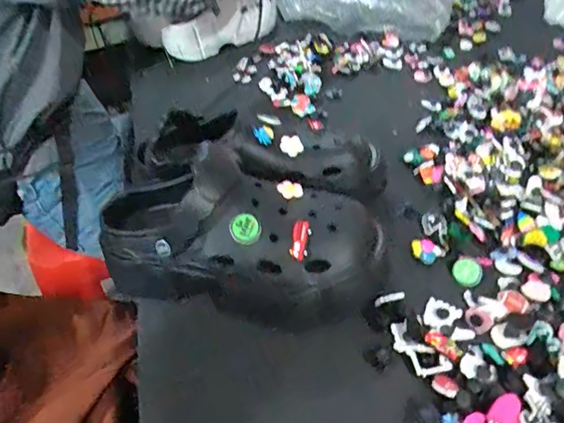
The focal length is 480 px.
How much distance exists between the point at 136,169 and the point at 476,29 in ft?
2.158

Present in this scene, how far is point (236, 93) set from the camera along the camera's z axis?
0.786m

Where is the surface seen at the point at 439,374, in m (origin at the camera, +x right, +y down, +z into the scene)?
(0.124, 0.128, 0.375)

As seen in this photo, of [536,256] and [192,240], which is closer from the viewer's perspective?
[192,240]

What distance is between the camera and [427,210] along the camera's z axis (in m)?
0.518

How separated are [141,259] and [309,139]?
8.44 inches

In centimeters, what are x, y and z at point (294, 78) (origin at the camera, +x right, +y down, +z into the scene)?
(2.0, -21.6, 77.1)

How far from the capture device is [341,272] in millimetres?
406

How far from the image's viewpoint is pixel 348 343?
40.8 centimetres

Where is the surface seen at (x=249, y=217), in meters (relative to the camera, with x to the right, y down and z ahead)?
(-0.028, 0.006, 0.413)

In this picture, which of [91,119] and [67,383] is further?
[91,119]

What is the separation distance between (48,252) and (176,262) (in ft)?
2.189

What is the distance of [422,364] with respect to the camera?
383 mm

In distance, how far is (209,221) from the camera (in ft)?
1.334

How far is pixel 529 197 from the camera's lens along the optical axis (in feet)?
1.664

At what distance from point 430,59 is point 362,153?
36.4 cm

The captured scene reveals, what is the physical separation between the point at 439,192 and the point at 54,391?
0.633 metres

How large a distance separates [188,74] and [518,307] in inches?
29.55

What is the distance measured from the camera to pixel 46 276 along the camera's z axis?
3.412 ft

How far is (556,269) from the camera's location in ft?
1.455

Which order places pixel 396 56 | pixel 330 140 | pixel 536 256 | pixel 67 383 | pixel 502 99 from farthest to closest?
1. pixel 396 56
2. pixel 67 383
3. pixel 502 99
4. pixel 330 140
5. pixel 536 256

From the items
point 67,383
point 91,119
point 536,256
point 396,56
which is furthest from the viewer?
point 91,119
